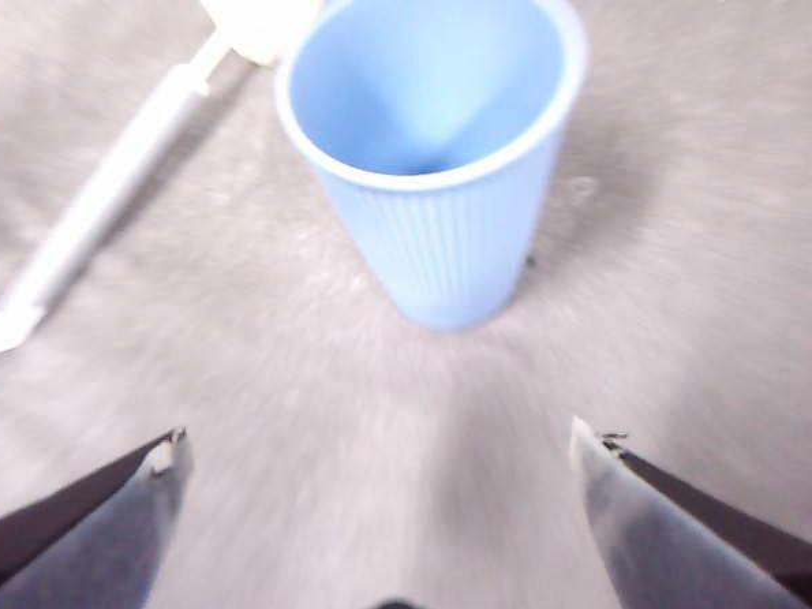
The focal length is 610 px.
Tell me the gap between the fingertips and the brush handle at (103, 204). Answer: 0.232 meters
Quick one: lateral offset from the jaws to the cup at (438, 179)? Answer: 0.013 meters right
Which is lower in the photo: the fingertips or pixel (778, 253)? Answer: the fingertips
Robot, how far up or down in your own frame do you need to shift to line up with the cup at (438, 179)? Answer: 0.052 meters up
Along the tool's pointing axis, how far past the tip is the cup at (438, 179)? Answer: 0.037 meters
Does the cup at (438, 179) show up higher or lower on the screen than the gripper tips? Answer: higher
